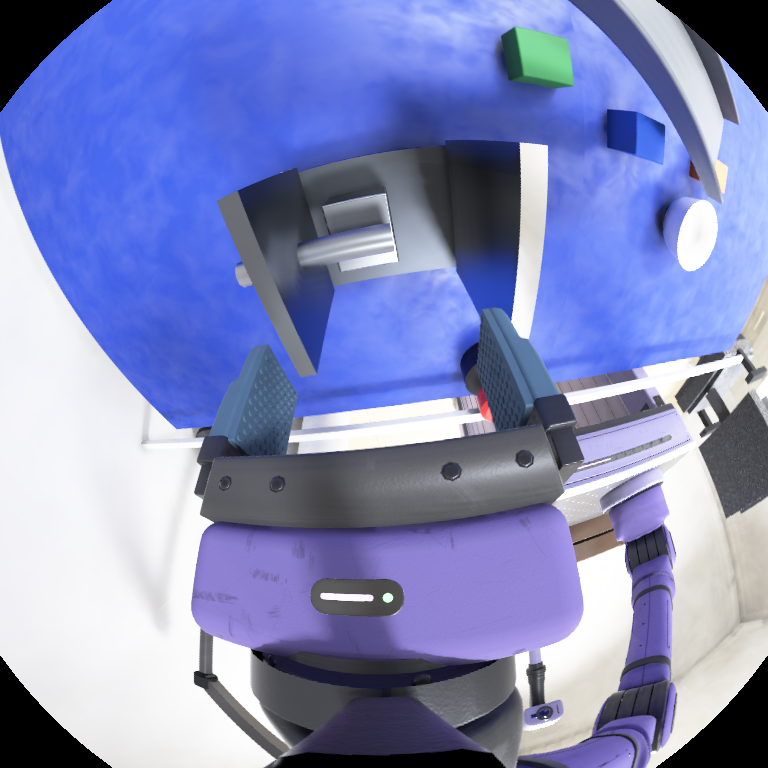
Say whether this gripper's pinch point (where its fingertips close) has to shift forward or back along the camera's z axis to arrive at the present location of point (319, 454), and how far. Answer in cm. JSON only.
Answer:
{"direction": "back", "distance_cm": 6.0}

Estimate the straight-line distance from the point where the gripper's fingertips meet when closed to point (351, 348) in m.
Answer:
0.26

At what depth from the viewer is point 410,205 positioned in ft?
0.70

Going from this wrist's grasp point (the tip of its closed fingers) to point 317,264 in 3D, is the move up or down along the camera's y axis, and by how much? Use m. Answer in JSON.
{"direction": "up", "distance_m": 0.072}

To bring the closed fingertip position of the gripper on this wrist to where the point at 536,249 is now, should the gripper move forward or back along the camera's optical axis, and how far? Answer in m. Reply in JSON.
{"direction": "back", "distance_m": 0.022}

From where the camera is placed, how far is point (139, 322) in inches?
12.68

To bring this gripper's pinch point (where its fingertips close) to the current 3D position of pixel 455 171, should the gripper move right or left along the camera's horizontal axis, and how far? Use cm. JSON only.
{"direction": "right", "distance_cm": 5.8}

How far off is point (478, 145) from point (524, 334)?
0.371 ft

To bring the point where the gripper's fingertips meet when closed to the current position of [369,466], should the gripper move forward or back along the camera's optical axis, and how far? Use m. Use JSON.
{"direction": "back", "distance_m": 0.065}

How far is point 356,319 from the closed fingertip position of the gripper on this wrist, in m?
0.23

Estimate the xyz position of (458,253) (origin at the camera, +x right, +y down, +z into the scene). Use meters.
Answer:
(0.068, -0.119, 0.234)

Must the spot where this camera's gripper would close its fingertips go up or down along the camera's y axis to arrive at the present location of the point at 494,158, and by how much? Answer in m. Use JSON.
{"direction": "up", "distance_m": 0.097}

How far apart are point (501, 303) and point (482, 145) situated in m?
0.09

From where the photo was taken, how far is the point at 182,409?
487 mm

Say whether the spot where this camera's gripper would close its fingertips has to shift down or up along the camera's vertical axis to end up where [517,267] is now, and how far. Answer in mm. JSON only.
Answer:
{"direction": "up", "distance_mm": 42}

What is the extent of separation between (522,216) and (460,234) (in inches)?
4.92

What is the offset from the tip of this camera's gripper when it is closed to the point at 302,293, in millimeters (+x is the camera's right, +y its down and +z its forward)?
(-53, -50, 53)

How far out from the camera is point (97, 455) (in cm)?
35.2

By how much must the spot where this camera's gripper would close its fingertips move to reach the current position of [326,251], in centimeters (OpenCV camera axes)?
(-3.6, -7.8, 4.6)

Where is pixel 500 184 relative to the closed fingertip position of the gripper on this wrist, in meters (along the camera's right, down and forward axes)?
(0.059, -0.084, -0.025)
